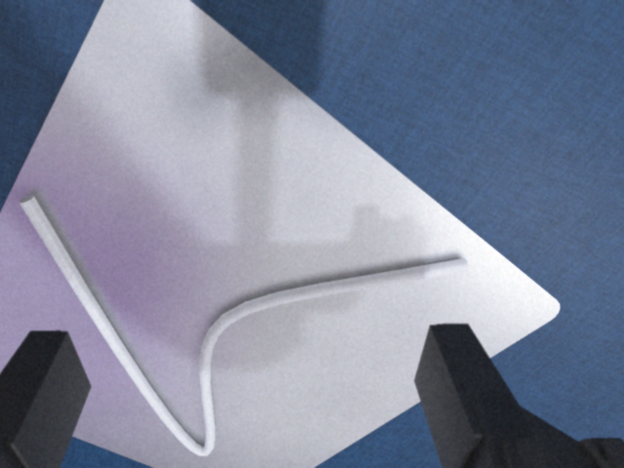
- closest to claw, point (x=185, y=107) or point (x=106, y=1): Point (x=185, y=107)
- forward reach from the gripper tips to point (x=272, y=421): 3.6 inches
